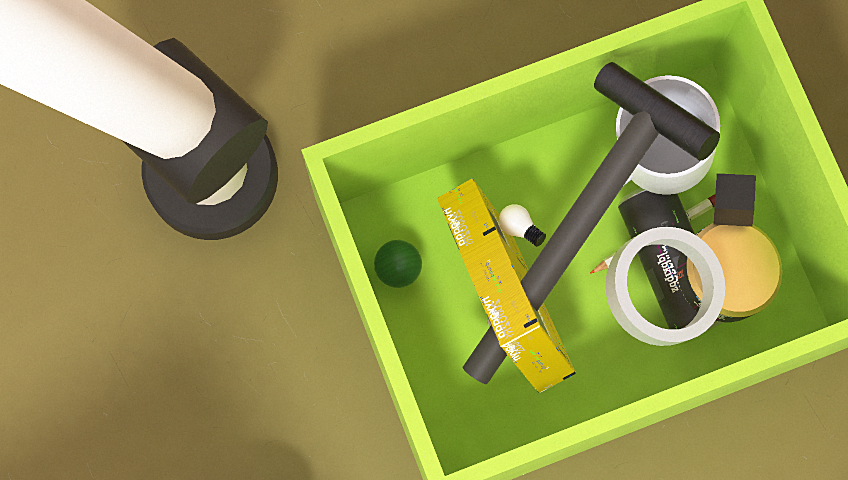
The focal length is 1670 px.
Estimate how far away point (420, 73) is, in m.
1.549
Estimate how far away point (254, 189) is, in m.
1.490
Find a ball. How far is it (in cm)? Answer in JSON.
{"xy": [398, 263], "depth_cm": 146.5}
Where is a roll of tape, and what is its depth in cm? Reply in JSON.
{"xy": [705, 271], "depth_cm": 139.9}
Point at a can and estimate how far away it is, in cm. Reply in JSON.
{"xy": [740, 269], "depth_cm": 142.1}
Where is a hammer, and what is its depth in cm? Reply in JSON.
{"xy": [602, 189], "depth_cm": 134.3}
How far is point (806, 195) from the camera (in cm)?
141.9
